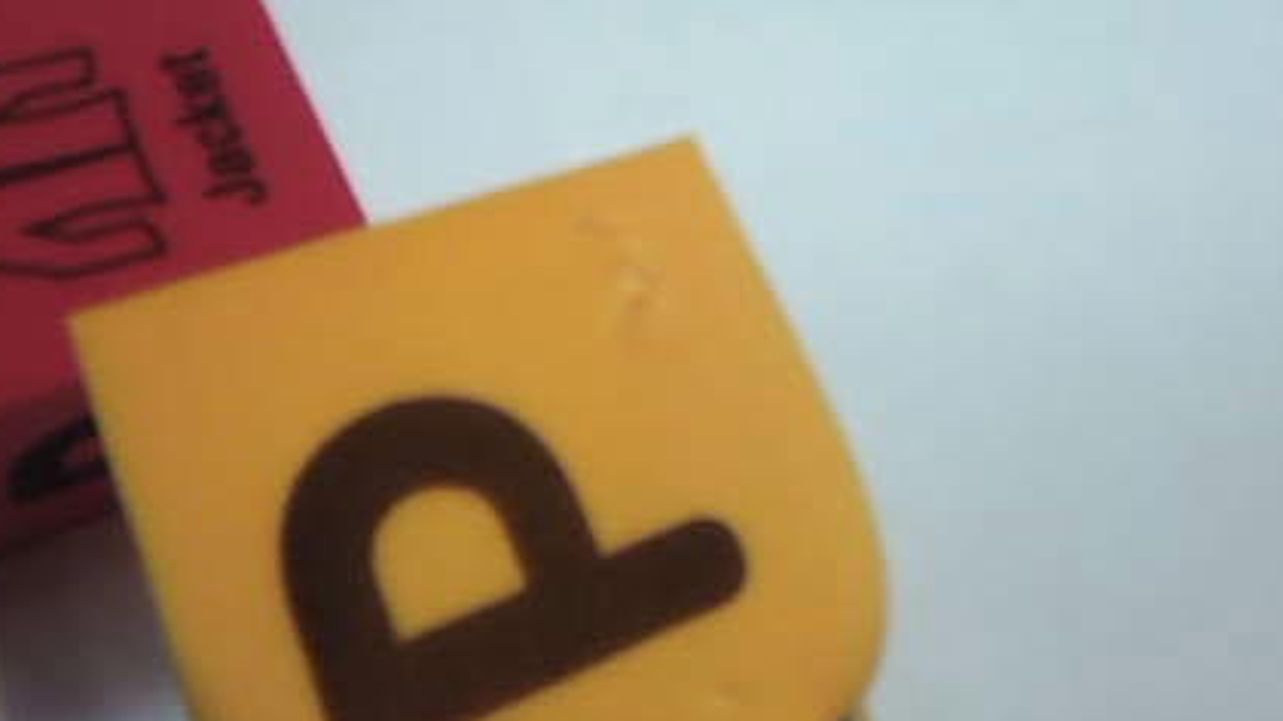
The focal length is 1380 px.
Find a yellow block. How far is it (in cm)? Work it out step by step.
Position in the image: (490, 481)
Opposite edges: (182, 665), (843, 454)
Span in the image = √((843 - 182)² + (665 - 454)²) = 694 px
True span ≈ 5.1 cm
Distance from the camera = focal length · true span / span in the image = 1380 · 5.1 / 694 = 10.1 cm
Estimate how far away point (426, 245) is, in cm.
10.9
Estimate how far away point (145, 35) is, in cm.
15.9
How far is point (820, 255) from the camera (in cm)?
23.8
